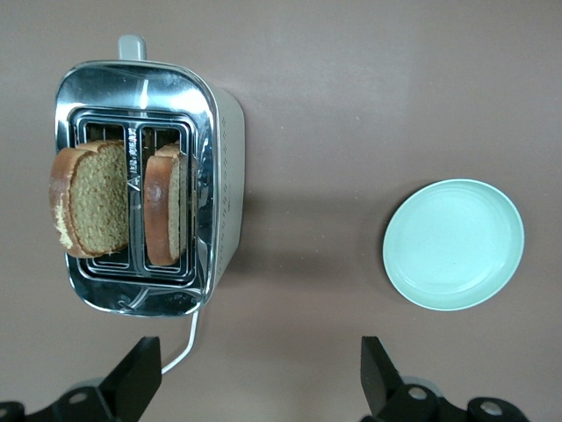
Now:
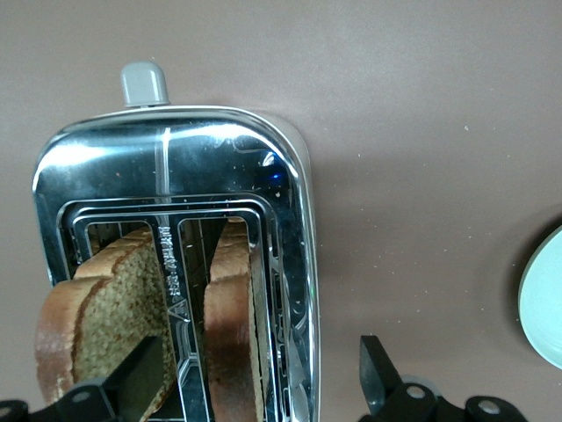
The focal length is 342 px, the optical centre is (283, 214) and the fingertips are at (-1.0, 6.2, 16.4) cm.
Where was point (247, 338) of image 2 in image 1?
[167, 181]
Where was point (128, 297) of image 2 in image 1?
[104, 170]
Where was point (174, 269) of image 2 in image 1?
[134, 156]
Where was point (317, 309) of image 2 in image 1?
[218, 194]
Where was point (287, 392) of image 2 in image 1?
[194, 248]
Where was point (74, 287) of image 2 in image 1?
[75, 150]
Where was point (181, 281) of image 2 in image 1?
[138, 164]
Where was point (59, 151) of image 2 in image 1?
[75, 75]
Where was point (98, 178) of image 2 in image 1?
[97, 94]
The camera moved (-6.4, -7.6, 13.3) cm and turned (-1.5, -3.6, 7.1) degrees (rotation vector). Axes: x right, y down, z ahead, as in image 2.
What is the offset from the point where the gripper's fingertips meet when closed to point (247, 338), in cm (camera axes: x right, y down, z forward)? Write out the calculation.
In image 1: (167, 181)
Lens distortion: small
Without the rotation = (167, 181) rotated by (1.5, 3.6, -7.1) degrees = (187, 186)
Shift in y = 186 − 338 = -152 px
Pixels from centre = 186 − 214 = -28 px
Depth = (focal length × move down − pixels from centre × move ahead) ÷ shift = (342 × (-7.6) − (-28) × 13.3) ÷ (-152) = (-2599.2 − (-372.4)) ÷ (-152) = -2226.8 ÷ (-152) = 14.7 cm
Right of the camera = (x − centre x) × depth ÷ focal length = (247 − 283) × 14.7 ÷ 342 = -1.5 cm
Down from the camera = (y − centre y) × depth ÷ focal length = (338 − 214) × 14.7 ÷ 342 = 5.3 cm
Offset = (right, down, depth) − fingertips = (-1.5, 5.3, 14.7) − (-1.0, 6.2, 16.4) = (-0.5, -0.9, -1.7) cm
Between the fingers? maybe
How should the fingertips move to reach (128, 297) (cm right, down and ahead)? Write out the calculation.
In image 1: (104, 170)
Lens distortion: small
Without the rotation = (104, 170) rotated by (1.5, 3.6, -7.1) degrees = (126, 183)
Shift in y = 183 − 297 = -114 px
Pixels from centre = 183 − 214 = -31 px
Depth = (focal length × move down − pixels from centre × move ahead) ÷ shift = (342 × (-7.6) − (-31) × 13.3) ÷ (-114) = (-2599.2 − (-412.3)) ÷ (-114) = -2186.9 ÷ (-114) = 19.2 cm
Right of the camera = (x − centre x) × depth ÷ focal length = (128 − 283) × 19.2 ÷ 342 = -8.7 cm
Down from the camera = (y − centre y) × depth ÷ focal length = (297 − 214) × 19.2 ÷ 342 = 4.7 cm
Offset = (right, down, depth) − fingertips = (-8.7, 4.7, 19.2) − (-1.0, 6.2, 16.4) = (-7.7, -1.5, 2.8) cm
Between the fingers? no
